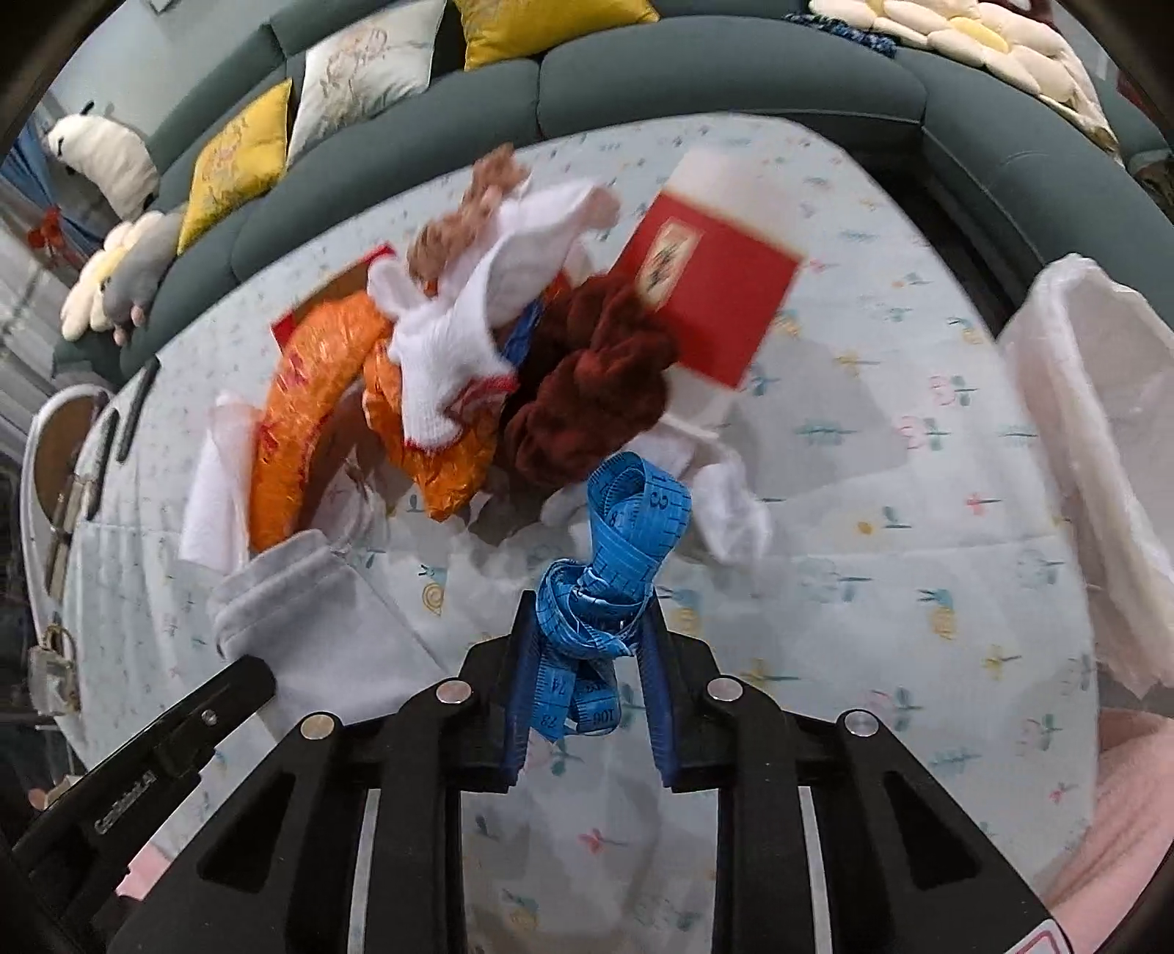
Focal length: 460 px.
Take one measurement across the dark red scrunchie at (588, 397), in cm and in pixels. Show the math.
Physical size ~ 5.8 cm
Edges: (501, 439), (659, 319)
Size in pixels = sqrt((659 - 501)**2 + (439 - 319)**2) = 198 px
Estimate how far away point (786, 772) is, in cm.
5.5
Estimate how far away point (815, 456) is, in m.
0.156
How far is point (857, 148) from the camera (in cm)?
53.1
